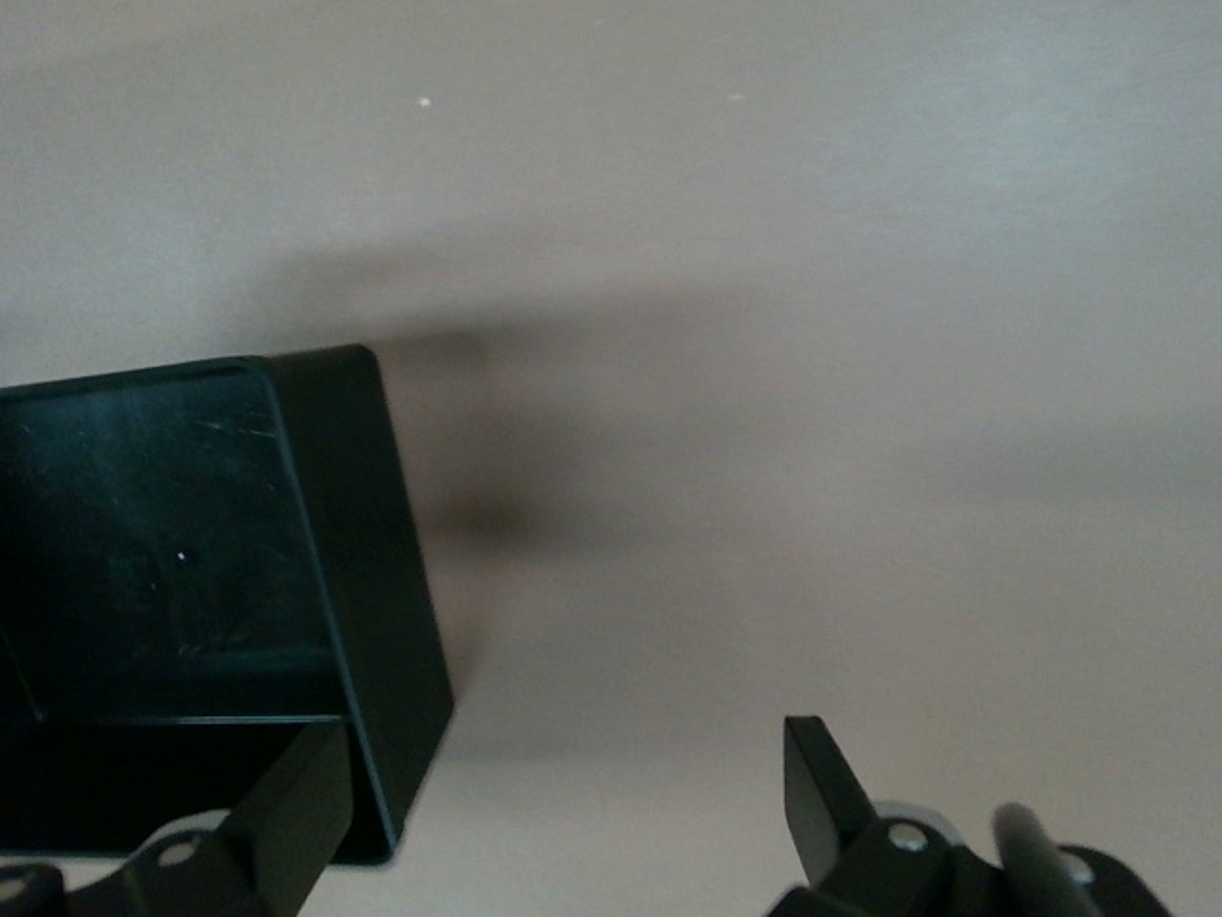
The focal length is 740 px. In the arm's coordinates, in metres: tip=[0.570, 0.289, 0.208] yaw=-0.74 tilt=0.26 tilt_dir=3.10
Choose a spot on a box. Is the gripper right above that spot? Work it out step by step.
Box: pixel (361, 575)
Where the gripper would land: (677, 459)
Offset right in the image ≈ -0.130 m
Offset up in the image ≈ -0.034 m
Image right, in the arm's axes = (cos(yaw), sin(yaw)) = (cos(-0.74), sin(-0.74)) = (0.738, -0.674)
Image up, in the arm's axes = (-sin(yaw), cos(yaw)) = (0.674, 0.738)
Move = offset right × image right + offset up × image up = -0.130 × (0.738, -0.674) + (-0.034) × (0.674, 0.738) = (-0.119, 0.063) m
Goal = tip + move = (0.570, 0.289) + (-0.119, 0.063) = (0.451, 0.352) m
Length of the move = √((-0.119)² + 0.063²) = 0.135 m
Lined up (within 0.02 m)? 0.135 ≥ 0.02, so no
